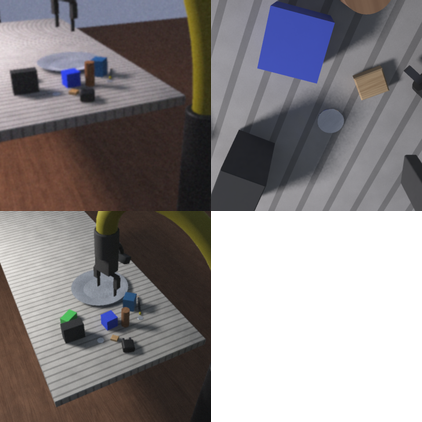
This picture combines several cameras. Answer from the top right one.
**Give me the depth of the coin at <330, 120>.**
0.278 m

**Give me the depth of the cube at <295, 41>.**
0.209 m

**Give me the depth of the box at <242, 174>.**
0.227 m

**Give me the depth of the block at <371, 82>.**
0.257 m

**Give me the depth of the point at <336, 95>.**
0.271 m

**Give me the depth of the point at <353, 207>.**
0.318 m

